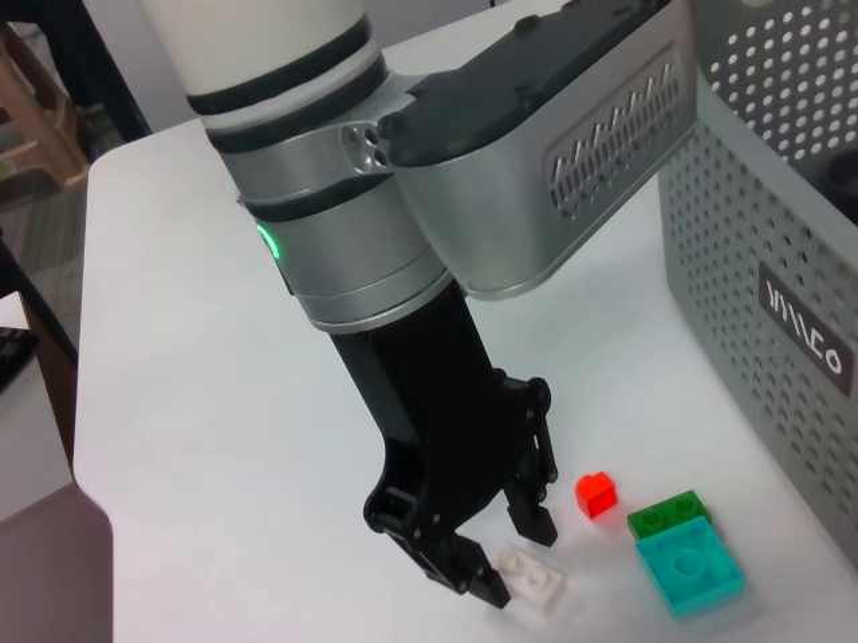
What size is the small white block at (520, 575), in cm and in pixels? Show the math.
True size ≈ 3.1 cm
Endpoints: (496, 562), (557, 595)
Apparent size = √((557 − 496)² + (595 − 562)²) = 69 px
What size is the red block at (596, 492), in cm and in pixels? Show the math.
True size ≈ 1.9 cm
Endpoints: (578, 503), (613, 482)
Apparent size = √((613 − 578)² + (503 − 482)²) = 41 px
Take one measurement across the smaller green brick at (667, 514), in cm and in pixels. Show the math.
True size ≈ 3.3 cm
Endpoints: (629, 524), (703, 505)
Apparent size = √((703 − 629)² + (524 − 505)²) = 76 px
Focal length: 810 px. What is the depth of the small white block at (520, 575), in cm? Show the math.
Depth = focal length × true size ÷ apparent size = 810 × 3.1 ÷ 69 = 36.4 cm
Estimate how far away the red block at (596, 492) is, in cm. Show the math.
Depth = focal length × true size ÷ apparent size = 810 × 1.9 ÷ 41 = 37.5 cm
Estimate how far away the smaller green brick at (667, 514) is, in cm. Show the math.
Depth = focal length × true size ÷ apparent size = 810 × 3.3 ÷ 76 = 35.2 cm
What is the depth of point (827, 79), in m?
0.436
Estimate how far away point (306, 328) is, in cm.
51.8
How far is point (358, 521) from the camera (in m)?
0.403
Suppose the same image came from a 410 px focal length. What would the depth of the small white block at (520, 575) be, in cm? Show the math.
Depth = focal length × true size ÷ apparent size = 410 × 3.1 ÷ 69 = 18.4 cm
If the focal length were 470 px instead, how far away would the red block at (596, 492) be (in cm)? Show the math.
Depth = focal length × true size ÷ apparent size = 470 × 1.9 ÷ 41 = 21.8 cm
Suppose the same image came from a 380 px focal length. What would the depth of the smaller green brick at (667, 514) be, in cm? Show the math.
Depth = focal length × true size ÷ apparent size = 380 × 3.3 ÷ 76 = 16.5 cm
